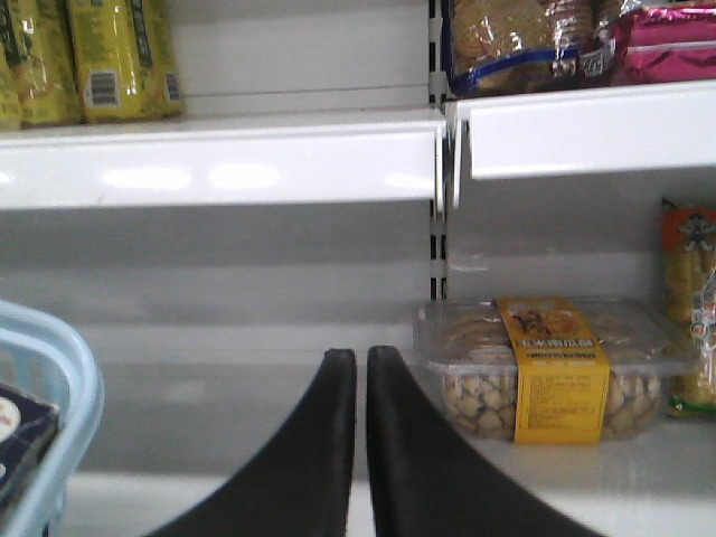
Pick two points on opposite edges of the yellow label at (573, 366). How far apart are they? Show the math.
Actual size ≈ 7.2 cm
Opposite edges: (518, 374), (608, 362)
Size in the image = sqrt((608 - 518)^2 + (374 - 362)^2) = 91 px
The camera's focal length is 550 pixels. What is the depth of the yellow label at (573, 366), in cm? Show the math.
Depth = focal length * actual size / size in the image = 550 * 7.2 / 91 = 43.5 cm
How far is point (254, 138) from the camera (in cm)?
25.9
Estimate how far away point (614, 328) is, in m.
0.514
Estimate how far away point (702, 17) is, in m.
0.287
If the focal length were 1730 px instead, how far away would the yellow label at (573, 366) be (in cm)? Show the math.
Depth = focal length * actual size / size in the image = 1730 * 7.2 / 91 = 136.9 cm
